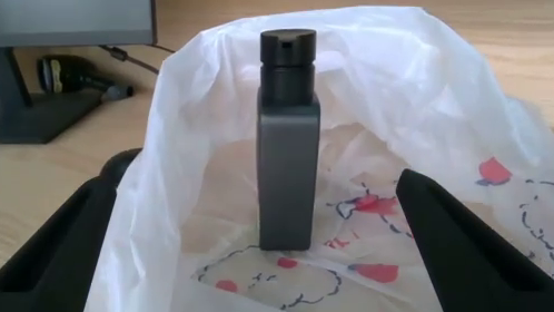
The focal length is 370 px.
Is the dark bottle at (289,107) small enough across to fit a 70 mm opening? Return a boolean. True
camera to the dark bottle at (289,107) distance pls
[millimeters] About 225 mm.
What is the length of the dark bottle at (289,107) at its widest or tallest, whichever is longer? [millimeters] About 152 mm.
